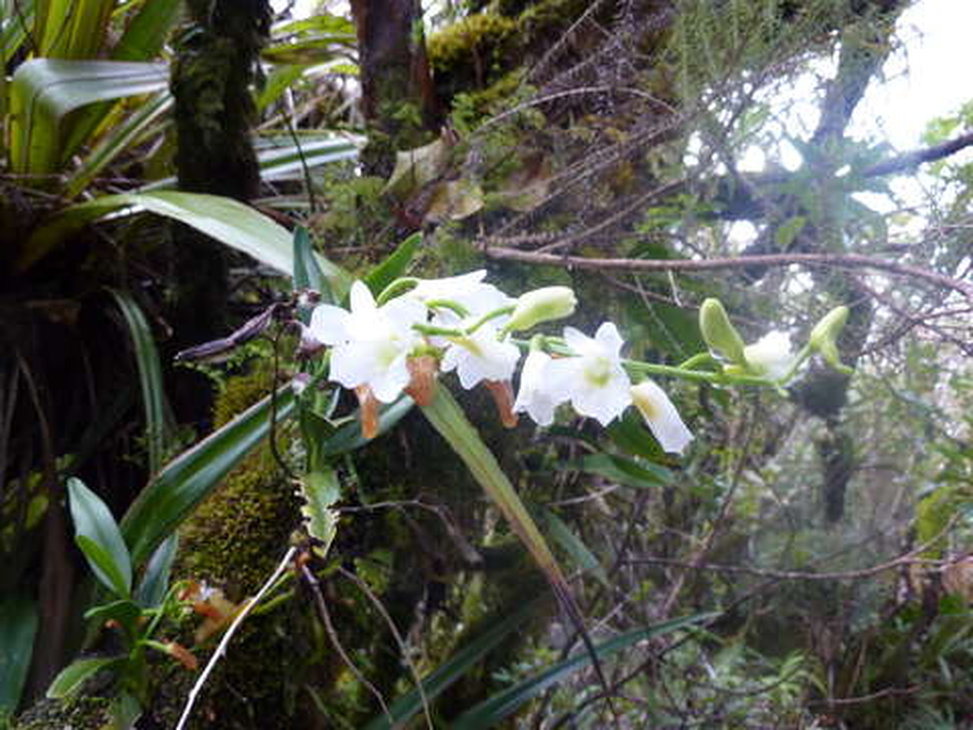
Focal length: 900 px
Tell me the distance between the camera and the white orchid flower near <369, 341>. [m]

approx. 0.226 metres

camera to the green flower bud near <542, 307> distance pls
[m]

approx. 0.224 metres

What's the overall length of the green flower bud near <542, 307>? [m]

approx. 0.019 metres

The orchid inflorescence near <550, 363> length? [m]

approx. 0.134 metres

Is the breadth of the green flower bud near <542, 307> smaller than 0.02 metres?

yes

what's the real distance the orchid inflorescence near <550, 363> to the white orchid flower near <369, 341>
[m]

approx. 0.046 metres

is the orchid inflorescence near <550, 363> thinner than 0.023 metres across

no

Width of the white orchid flower near <369, 341> please. [m]

approx. 0.028 metres

